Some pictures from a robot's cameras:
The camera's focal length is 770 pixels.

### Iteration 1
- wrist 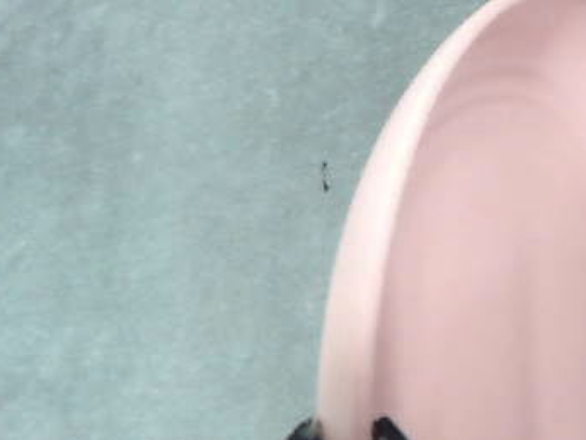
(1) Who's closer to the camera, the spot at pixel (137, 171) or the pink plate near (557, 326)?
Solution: Going with the pink plate near (557, 326).
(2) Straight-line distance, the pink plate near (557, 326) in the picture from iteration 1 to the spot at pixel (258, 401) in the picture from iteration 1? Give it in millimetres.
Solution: Straight line: 176 mm.

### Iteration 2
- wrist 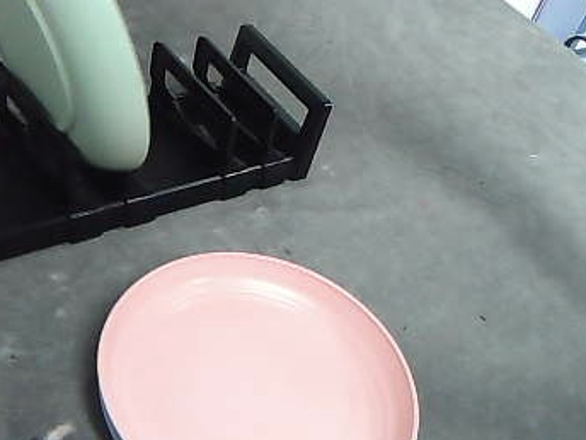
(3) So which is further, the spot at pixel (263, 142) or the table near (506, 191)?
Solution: That's the table near (506, 191).
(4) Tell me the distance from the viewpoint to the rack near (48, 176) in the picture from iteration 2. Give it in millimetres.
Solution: Approximately 567 mm.

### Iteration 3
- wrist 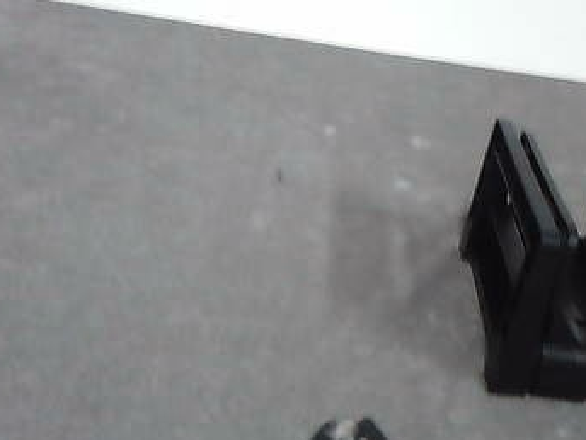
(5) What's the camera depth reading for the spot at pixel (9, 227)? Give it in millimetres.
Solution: About 389 mm from the camera.
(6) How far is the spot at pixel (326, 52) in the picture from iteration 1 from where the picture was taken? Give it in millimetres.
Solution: That's 396 mm.
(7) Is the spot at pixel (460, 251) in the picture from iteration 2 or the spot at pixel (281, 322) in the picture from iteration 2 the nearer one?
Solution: The spot at pixel (281, 322) in the picture from iteration 2 is nearer the lens.
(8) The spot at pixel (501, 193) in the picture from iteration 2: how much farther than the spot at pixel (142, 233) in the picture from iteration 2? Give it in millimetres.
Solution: by 176 mm
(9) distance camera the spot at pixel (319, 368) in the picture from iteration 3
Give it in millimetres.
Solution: Maybe 320 mm.
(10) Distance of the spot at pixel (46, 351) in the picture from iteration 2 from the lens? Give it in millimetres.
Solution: The camera is 482 mm from the spot at pixel (46, 351) in the picture from iteration 2.
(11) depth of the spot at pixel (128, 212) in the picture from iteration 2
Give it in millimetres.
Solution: Its depth is about 569 mm.
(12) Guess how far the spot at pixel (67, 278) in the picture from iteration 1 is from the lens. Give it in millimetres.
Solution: It's roughly 436 mm from the lens.
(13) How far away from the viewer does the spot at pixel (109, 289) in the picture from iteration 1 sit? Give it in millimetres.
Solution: 418 mm or so.
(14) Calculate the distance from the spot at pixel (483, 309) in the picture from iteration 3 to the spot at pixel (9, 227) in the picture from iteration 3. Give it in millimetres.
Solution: ~234 mm
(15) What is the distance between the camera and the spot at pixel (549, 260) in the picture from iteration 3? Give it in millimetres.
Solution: Around 286 mm.
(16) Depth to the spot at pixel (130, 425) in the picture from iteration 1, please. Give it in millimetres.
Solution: I'd estimate 382 mm.
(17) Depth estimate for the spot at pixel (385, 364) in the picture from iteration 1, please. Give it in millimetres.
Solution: Depth: 172 mm.
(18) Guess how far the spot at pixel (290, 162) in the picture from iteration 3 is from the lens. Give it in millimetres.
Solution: I'd say 490 mm.
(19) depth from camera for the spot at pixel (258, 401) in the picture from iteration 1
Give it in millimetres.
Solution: I'd say 350 mm.
